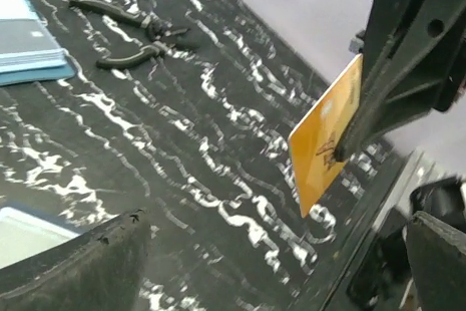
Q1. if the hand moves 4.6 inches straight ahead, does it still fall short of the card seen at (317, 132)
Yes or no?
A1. No.

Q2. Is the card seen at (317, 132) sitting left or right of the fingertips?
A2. That's right.

